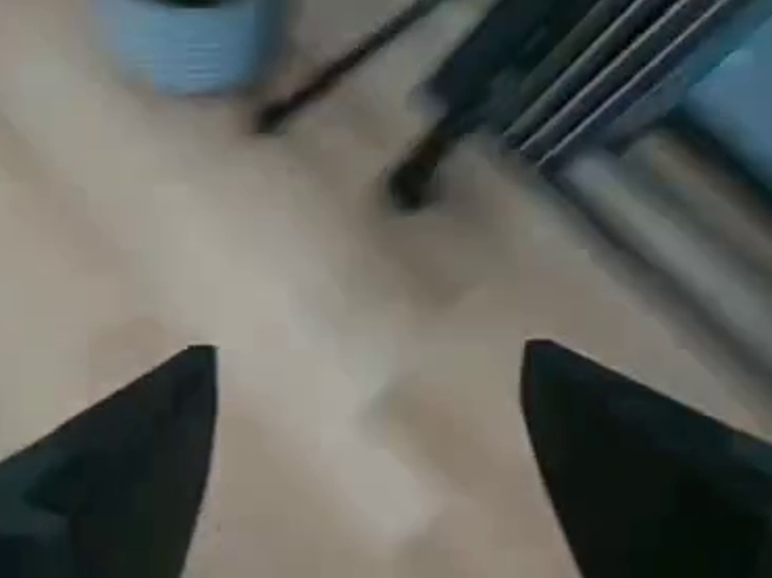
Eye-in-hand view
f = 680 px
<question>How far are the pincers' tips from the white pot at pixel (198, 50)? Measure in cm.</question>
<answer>25.2</answer>
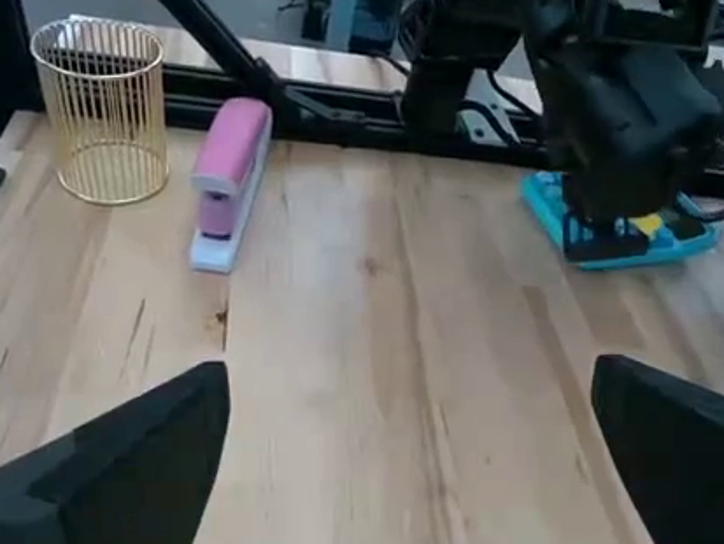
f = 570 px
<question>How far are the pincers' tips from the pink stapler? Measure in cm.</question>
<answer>26.9</answer>
